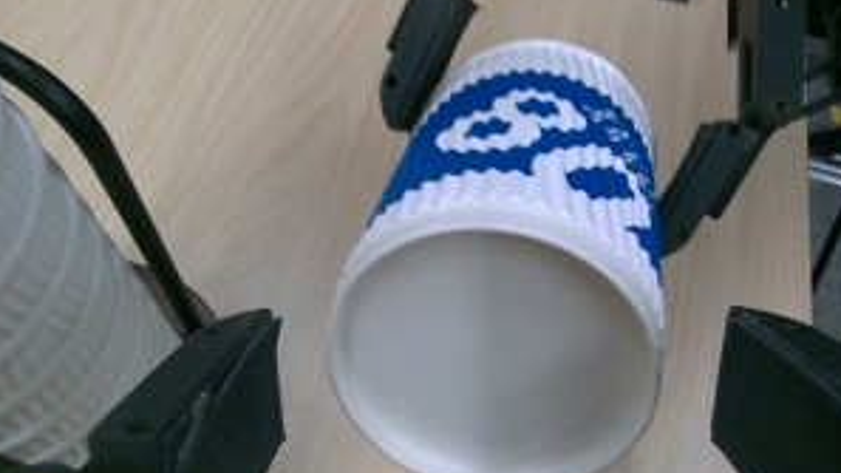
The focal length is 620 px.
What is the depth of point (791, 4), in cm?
13.9
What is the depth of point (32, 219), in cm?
11.9
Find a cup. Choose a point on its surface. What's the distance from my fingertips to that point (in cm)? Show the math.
Where the fingertips would meet: pixel (492, 346), depth: about 11.4 cm
Cup: pixel (494, 341), depth: about 10.7 cm
Ahead = object depth - fingertip depth = 10.7 - 11.4 = -0.7 cm
Right of the fingertips: about 0.0 cm
Down from the fingertips: about -0.1 cm
Straight-line distance = sqrt(ahead^2 + right^2 + down^2) = sqrt((-0.7)^2 + 0.0^2 + (-0.1)^2) = 0.7 cm
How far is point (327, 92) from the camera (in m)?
0.31
